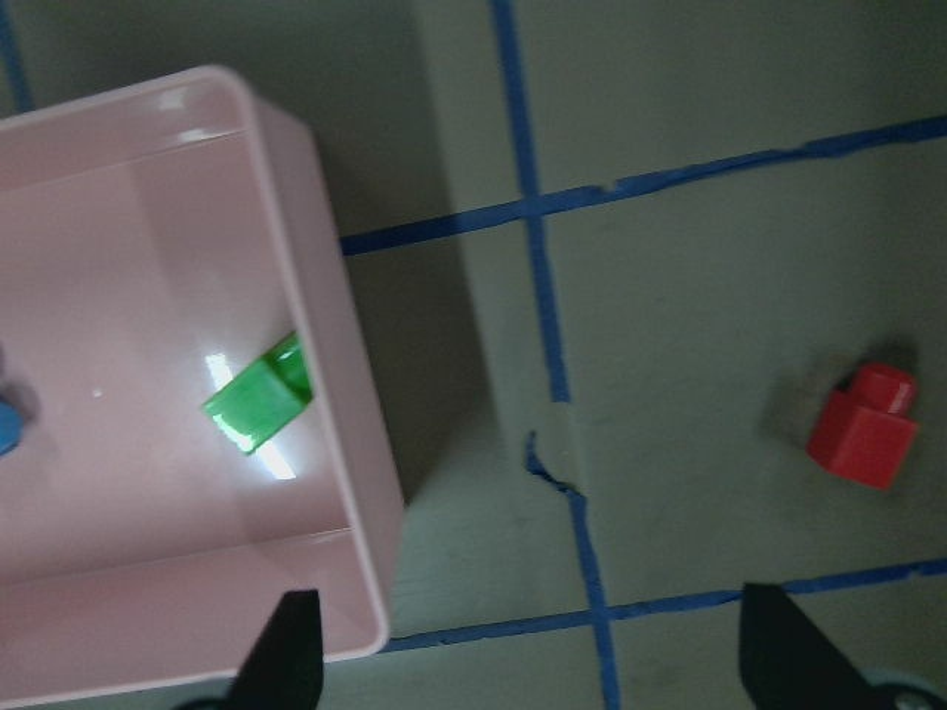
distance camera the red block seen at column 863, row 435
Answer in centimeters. 34.4
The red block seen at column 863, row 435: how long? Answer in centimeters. 6.1
